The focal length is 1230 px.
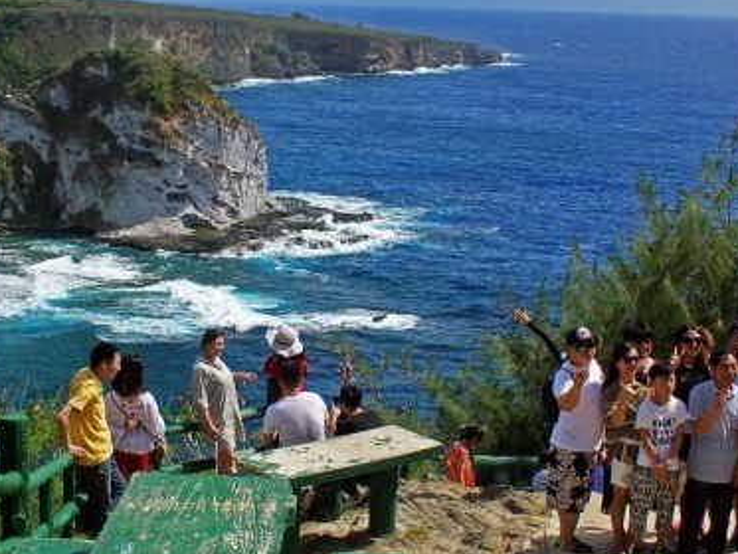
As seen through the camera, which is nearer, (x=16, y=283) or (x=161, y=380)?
(x=161, y=380)

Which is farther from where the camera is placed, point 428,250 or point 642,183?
point 428,250

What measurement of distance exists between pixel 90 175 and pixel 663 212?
51.8 m

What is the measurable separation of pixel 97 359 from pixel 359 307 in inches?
1623

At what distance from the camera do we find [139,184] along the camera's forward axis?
64.0m

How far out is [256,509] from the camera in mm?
4226

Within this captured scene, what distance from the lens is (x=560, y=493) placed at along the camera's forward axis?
8177mm

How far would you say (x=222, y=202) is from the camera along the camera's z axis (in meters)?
64.9

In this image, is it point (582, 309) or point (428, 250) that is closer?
point (582, 309)

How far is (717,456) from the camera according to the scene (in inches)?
316

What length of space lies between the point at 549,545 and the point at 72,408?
3.34 m

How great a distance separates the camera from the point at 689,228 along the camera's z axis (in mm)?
16952

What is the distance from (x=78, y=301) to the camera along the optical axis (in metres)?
49.9

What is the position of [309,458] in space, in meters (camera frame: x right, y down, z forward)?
(-0.39, 1.18, 7.97)

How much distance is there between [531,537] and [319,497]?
1.54 meters

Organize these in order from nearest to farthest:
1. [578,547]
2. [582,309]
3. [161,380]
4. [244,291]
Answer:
[578,547], [582,309], [161,380], [244,291]

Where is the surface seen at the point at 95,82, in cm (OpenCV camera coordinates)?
(-1476, -1052, 6601)

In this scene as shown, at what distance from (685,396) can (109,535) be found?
18.9 ft

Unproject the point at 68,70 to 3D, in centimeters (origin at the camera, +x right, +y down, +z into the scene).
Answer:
(-1656, -1138, 6719)

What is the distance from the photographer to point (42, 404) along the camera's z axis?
11085 millimetres

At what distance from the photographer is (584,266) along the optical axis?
720 inches

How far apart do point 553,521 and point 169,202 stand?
56.5 metres

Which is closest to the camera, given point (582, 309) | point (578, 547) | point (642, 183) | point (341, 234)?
point (578, 547)
